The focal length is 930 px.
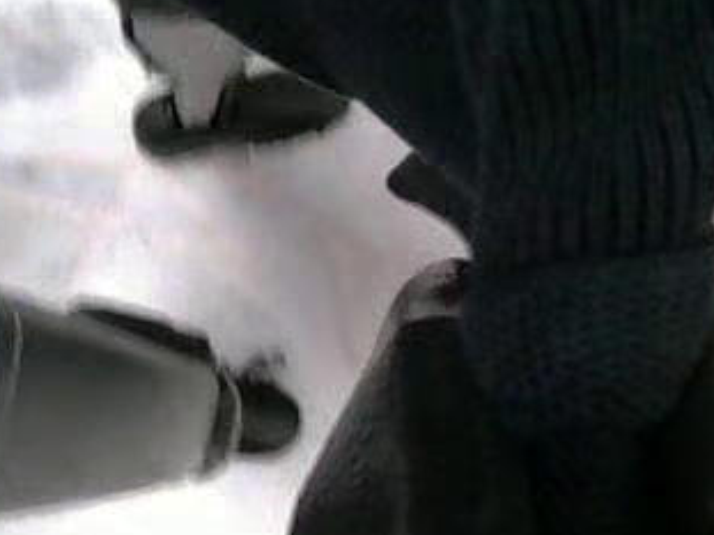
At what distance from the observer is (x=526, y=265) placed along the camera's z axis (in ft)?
0.20

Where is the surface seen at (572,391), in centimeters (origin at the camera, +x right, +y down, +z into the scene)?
(1.4, 0.8, 5.9)

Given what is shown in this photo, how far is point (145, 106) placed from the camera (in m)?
0.83

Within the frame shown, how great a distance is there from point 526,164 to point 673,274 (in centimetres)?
1.2

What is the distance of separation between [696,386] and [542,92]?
0.072ft

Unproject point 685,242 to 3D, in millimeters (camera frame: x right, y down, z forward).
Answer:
(22, -2, 60)

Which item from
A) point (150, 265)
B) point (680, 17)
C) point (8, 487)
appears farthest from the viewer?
point (150, 265)

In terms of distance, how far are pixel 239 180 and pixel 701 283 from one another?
2.599 ft

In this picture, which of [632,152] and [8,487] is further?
[8,487]

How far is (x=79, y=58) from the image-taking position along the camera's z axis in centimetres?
87.0

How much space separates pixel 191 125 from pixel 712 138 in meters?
0.77

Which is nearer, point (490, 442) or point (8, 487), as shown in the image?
point (490, 442)

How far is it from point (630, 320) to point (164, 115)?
79.3 centimetres

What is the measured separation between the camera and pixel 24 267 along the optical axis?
838 mm

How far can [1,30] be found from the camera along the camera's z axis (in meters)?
0.88

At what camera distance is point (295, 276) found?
81.7cm

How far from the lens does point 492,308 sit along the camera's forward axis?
0.06 meters

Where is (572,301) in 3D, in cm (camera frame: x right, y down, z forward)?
(1.4, 0.2, 5.9)

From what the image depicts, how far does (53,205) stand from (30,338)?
0.59 m

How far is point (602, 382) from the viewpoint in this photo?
5.9 cm

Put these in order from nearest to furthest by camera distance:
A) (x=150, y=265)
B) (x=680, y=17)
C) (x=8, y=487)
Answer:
(x=680, y=17) → (x=8, y=487) → (x=150, y=265)

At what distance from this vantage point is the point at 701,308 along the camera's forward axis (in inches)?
2.34

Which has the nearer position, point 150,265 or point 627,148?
point 627,148
